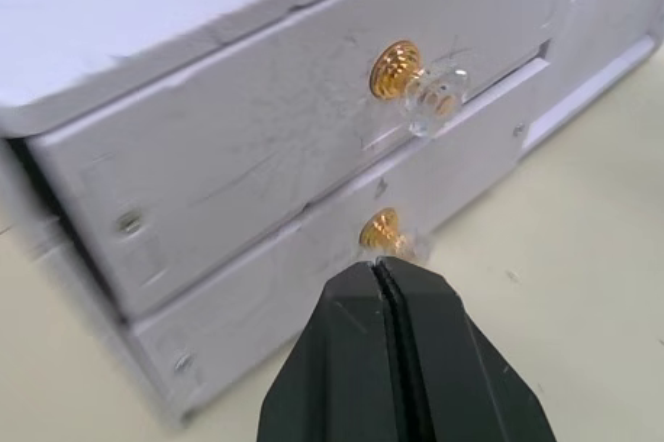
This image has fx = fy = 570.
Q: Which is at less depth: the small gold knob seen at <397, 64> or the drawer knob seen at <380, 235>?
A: Looks like the small gold knob.
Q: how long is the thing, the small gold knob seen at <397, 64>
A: Roughly 1.4 cm at its longest.
